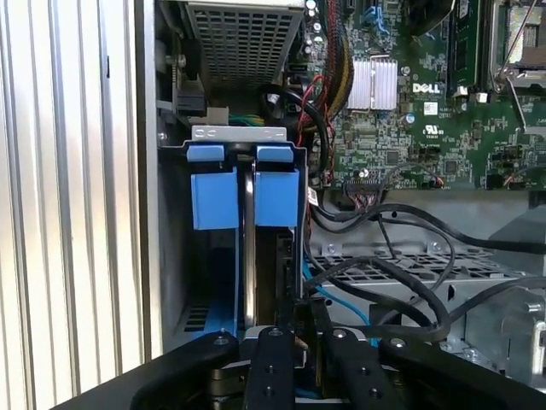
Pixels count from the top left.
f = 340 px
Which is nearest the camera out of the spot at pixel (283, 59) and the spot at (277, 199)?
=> the spot at (277, 199)
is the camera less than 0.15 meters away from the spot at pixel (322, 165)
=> no
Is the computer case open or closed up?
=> The computer case is open, with its insides showing.
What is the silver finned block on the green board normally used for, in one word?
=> Cooling
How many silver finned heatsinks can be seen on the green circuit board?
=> Just one.
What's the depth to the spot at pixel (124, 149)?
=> approx. 0.296 meters
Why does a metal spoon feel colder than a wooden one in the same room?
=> Metal conducts heat away from your hand faster than wood does.
